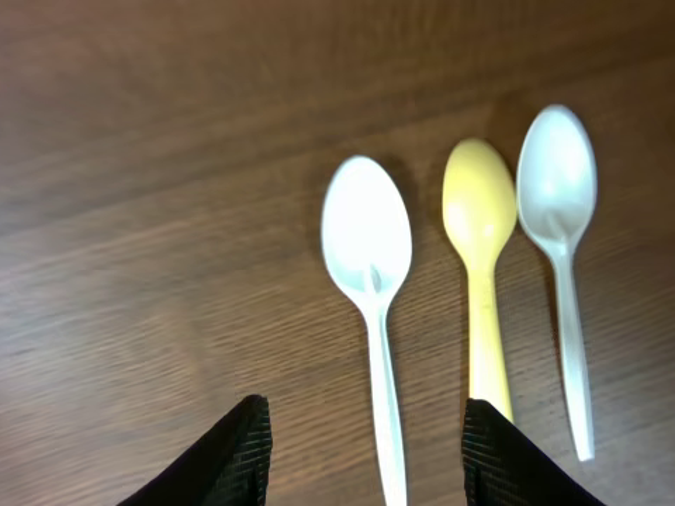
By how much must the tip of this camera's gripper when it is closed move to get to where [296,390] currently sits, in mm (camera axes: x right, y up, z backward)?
(-24, -27, -112)

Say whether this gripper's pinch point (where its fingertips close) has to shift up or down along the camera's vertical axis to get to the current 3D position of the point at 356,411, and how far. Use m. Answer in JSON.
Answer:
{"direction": "down", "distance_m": 0.038}

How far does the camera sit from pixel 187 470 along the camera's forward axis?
0.06 m

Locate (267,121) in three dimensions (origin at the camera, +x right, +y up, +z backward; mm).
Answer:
(-29, 56, -196)

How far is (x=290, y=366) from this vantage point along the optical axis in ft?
0.68

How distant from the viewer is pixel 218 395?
20.6cm

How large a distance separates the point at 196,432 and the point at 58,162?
0.13 metres

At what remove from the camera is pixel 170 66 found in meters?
0.19

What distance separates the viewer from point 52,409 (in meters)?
0.20

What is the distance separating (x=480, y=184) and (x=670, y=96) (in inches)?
4.15

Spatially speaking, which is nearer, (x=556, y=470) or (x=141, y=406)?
(x=556, y=470)

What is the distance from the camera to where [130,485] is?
0.680ft

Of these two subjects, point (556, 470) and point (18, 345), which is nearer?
point (556, 470)

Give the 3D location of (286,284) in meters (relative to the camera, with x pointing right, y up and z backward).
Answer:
(-0.022, -0.014, -0.203)

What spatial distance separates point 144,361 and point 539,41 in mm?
225

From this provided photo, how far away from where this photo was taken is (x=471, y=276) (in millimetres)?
202

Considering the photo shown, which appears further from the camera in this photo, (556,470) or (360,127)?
(360,127)

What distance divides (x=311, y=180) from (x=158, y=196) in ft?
0.21

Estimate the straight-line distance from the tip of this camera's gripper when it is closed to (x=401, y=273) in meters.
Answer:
0.10

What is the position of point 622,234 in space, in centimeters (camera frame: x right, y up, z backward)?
(13.5, 0.9, -20.7)

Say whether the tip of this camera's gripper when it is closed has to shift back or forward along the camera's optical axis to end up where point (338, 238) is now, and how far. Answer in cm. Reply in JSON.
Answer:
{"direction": "forward", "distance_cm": 9.5}

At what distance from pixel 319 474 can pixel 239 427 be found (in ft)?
0.50

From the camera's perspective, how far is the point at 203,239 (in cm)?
19.9

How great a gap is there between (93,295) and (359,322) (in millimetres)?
114

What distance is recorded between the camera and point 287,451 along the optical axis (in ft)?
0.69
